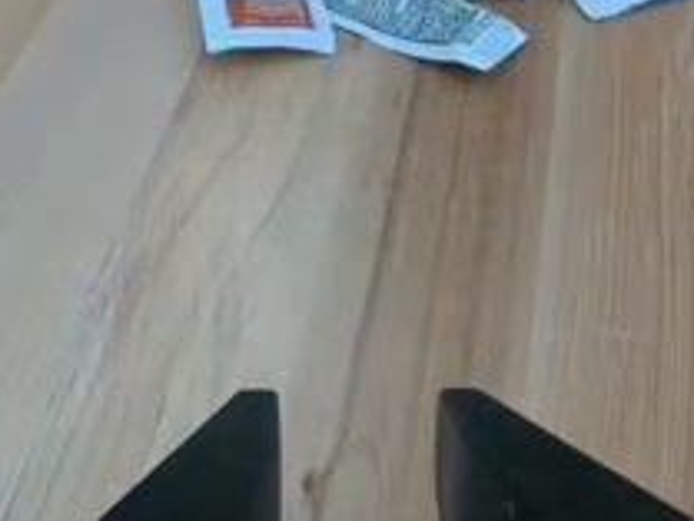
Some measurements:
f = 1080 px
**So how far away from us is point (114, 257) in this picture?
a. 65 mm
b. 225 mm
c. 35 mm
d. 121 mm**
b

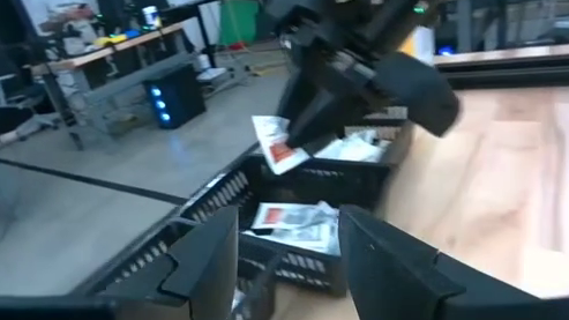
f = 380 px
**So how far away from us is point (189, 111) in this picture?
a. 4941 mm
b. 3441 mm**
b

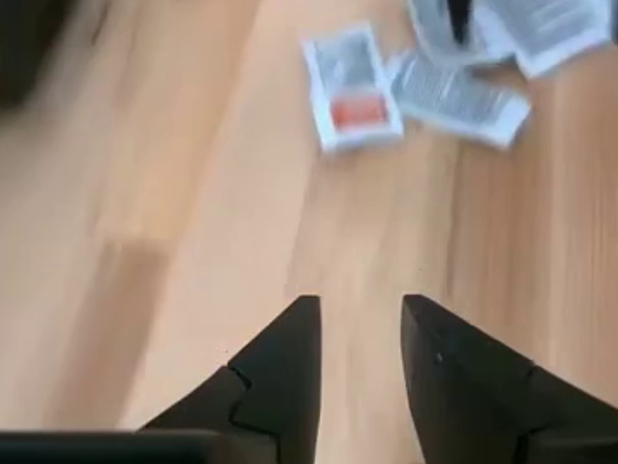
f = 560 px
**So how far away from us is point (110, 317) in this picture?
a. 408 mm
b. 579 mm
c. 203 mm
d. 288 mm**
c

